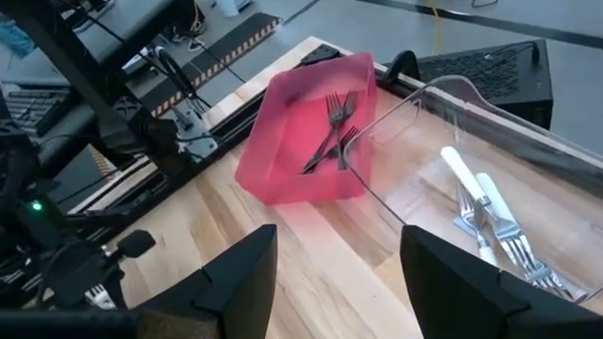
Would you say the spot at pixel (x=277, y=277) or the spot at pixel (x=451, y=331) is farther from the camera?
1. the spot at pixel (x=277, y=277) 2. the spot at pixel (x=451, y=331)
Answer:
1.
